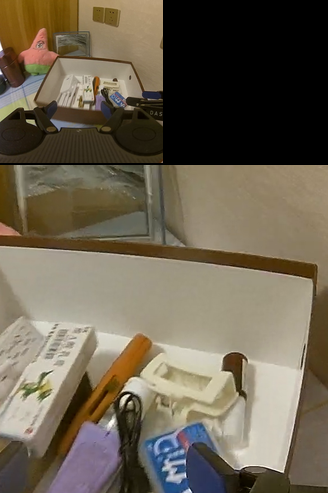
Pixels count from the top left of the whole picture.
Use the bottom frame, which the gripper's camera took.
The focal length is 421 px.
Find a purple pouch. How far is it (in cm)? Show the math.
Position in the image: (78, 483)
Edge pixels: (61, 464), (105, 492)
Apparent size = √((105 - 61)² + (492 - 464)²) = 52 px
Actual size ≈ 3.9 cm
Distance from the camera = focal length × actual size / apparent size = 421 × 3.9 / 52 = 31.6 cm
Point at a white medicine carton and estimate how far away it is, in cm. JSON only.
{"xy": [46, 394], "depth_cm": 31.6}
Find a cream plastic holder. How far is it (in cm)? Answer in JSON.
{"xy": [187, 383], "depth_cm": 35.5}
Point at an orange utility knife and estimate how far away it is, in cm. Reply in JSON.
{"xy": [108, 389], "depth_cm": 35.4}
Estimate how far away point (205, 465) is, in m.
0.114
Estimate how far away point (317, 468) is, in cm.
29.3
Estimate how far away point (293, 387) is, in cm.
35.0
